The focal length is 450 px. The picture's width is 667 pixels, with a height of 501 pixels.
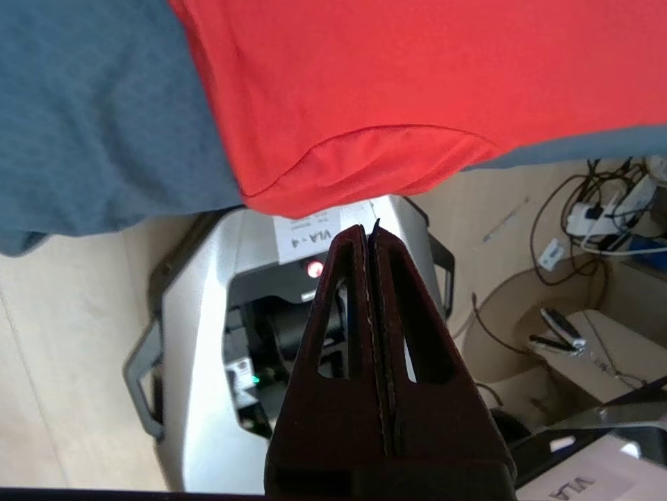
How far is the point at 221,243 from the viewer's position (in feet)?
1.98

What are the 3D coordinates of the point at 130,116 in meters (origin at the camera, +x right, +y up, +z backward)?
(-0.093, 0.061, -0.207)

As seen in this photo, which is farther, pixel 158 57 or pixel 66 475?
pixel 66 475

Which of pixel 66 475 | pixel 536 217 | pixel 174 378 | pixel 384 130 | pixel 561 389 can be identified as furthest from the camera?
pixel 561 389

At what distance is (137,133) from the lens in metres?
0.21

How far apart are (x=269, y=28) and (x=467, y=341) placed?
4.026ft

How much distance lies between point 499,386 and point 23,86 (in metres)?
1.51

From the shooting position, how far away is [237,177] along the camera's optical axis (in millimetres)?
247

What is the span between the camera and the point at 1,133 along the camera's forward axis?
187 mm

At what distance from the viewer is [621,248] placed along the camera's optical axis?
143.0cm

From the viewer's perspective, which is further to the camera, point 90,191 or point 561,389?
point 561,389

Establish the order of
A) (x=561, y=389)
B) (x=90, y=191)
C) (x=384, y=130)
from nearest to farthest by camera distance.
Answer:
1. (x=90, y=191)
2. (x=384, y=130)
3. (x=561, y=389)

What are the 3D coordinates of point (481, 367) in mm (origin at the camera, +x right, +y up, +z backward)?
(444, -353, -1372)

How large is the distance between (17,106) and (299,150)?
0.13m

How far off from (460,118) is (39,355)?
2.645 feet

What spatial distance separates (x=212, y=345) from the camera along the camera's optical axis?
65.2 cm

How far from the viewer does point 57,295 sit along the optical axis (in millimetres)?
751

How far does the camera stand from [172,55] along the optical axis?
19.9cm

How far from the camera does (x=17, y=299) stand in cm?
72.5

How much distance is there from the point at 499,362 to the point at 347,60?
1350 millimetres

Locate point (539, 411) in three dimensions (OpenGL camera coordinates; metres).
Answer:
(0.727, -0.569, -1.604)

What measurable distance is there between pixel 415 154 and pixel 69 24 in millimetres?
199

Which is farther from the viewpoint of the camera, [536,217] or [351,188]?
[536,217]
